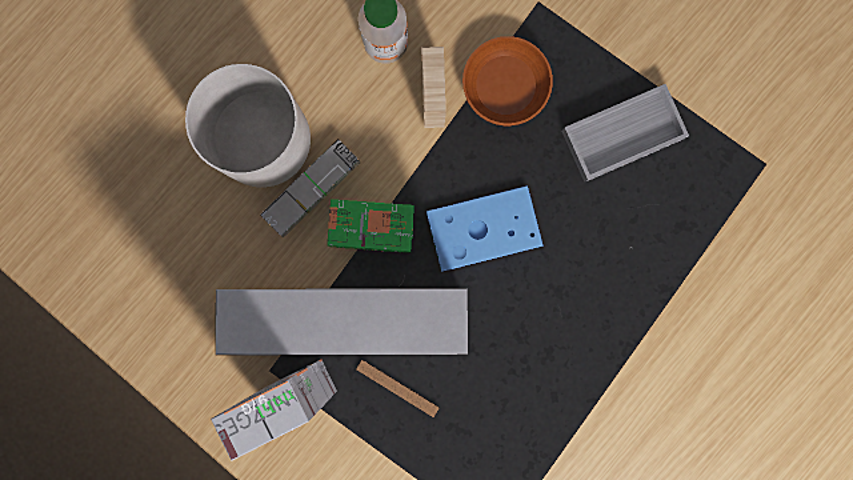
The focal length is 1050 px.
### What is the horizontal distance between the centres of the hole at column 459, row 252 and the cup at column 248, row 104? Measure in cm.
23.0

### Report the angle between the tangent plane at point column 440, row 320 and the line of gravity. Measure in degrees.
90

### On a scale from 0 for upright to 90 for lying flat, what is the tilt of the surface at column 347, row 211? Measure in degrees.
90

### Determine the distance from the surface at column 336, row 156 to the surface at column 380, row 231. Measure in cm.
8.8

